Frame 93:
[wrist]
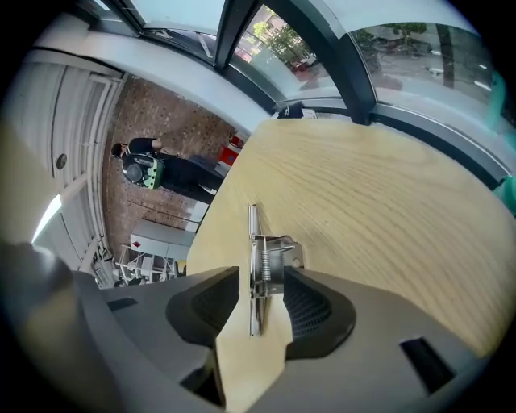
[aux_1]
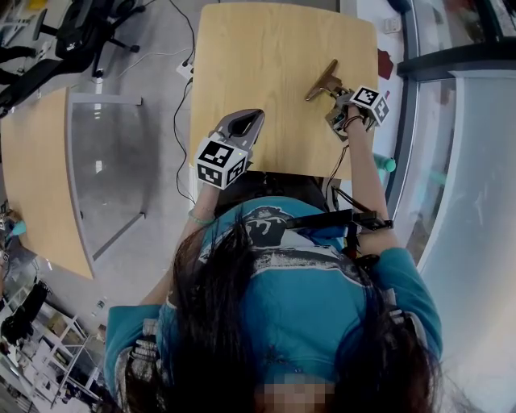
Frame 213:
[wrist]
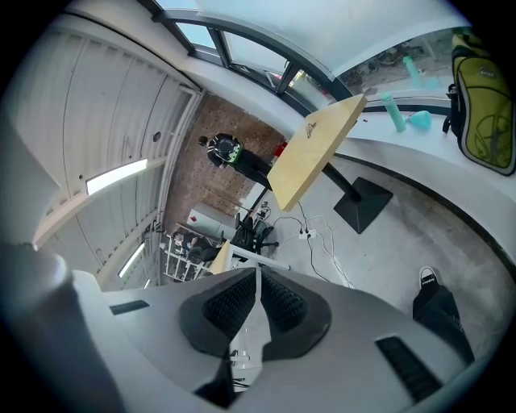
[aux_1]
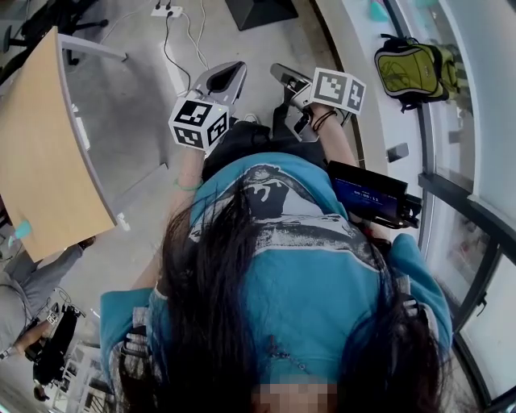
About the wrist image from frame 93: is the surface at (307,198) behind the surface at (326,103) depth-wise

No.

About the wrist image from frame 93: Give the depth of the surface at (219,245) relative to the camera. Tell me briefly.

Roughly 0.259 m.

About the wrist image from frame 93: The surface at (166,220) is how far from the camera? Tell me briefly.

I'd say 2.590 m.

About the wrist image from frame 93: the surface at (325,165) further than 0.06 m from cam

Yes.

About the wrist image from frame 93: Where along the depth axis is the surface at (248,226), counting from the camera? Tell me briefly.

Depth: 0.194 m.

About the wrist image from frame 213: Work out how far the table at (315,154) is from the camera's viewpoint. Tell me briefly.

Close to 0.474 m.

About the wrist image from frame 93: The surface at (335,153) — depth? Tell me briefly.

Its depth is about 0.114 m.

